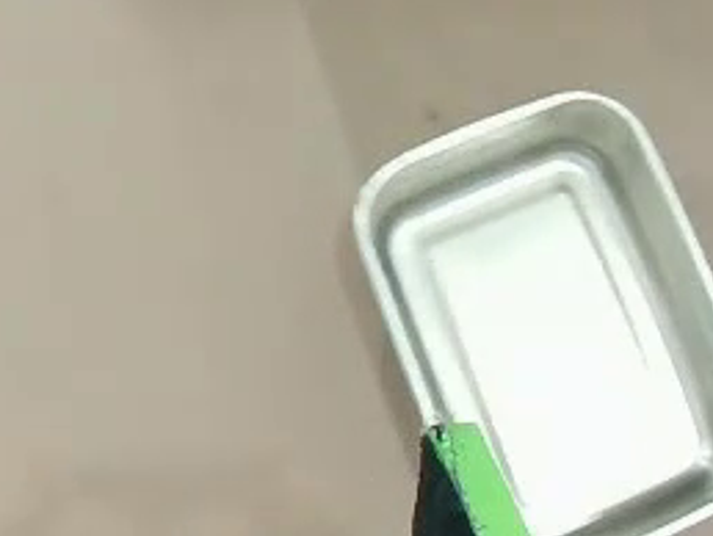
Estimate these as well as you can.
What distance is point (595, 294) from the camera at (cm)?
45.1 cm.

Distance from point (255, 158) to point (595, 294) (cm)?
17.3 cm.

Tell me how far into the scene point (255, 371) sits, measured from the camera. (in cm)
46.0 cm.

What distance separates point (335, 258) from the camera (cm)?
46.7 cm.

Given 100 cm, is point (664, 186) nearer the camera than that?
Yes.

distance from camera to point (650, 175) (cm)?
41.7 cm.

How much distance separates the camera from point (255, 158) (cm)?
47.9 cm.

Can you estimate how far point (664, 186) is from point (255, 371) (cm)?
20.0 cm.

